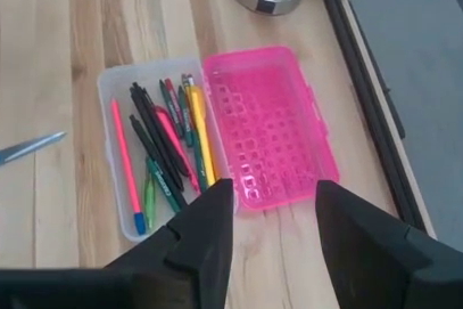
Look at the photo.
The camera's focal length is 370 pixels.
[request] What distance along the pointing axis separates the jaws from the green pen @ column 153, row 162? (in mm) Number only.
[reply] 308
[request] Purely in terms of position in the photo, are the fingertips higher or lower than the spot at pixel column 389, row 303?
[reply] higher
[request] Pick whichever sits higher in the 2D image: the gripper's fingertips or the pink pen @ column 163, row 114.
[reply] the pink pen @ column 163, row 114
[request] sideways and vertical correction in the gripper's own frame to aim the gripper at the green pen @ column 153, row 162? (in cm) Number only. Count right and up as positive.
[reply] [-11.8, -13.6]
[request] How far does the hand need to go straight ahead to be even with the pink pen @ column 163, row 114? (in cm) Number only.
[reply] 35.5
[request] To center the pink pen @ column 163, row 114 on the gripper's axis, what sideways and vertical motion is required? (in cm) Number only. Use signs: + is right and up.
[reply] [-11.2, -9.1]
